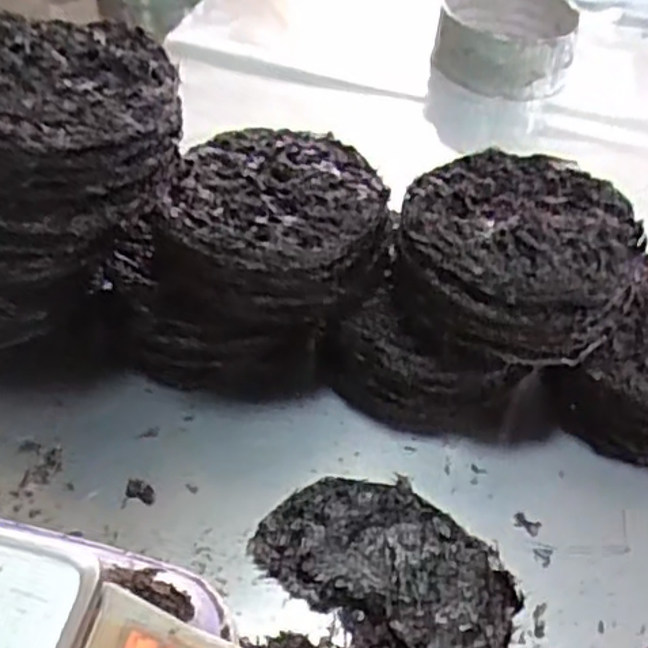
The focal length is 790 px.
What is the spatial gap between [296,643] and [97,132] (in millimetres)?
392

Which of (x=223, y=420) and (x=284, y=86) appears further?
(x=284, y=86)

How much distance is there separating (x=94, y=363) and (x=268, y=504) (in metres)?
0.209

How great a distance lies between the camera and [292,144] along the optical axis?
0.729m

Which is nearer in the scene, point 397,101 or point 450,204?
point 450,204

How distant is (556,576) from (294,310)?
0.299 metres

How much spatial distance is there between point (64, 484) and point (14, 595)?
35.6 centimetres

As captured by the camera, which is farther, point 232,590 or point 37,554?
point 232,590

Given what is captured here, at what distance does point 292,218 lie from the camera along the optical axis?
25.68 inches

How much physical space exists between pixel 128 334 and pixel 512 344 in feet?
1.090

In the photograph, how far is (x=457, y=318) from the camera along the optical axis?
2.064 ft

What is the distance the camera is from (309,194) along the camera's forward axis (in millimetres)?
677

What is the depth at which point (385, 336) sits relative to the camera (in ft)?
2.228

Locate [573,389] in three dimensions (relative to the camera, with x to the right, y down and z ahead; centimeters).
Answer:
(22.3, 5.8, 70.0)

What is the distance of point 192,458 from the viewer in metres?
0.673

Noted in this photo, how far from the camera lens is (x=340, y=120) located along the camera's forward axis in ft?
3.829

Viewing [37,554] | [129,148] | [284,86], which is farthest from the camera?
[284,86]

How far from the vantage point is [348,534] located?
61.8 centimetres

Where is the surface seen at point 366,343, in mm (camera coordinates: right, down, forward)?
(36, 16, 676)

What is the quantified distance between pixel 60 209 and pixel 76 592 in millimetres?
354

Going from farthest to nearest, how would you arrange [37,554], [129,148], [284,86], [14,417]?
[284,86], [14,417], [129,148], [37,554]

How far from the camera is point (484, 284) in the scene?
62.1 centimetres

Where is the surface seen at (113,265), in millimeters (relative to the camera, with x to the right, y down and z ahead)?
(-188, -52, 720)
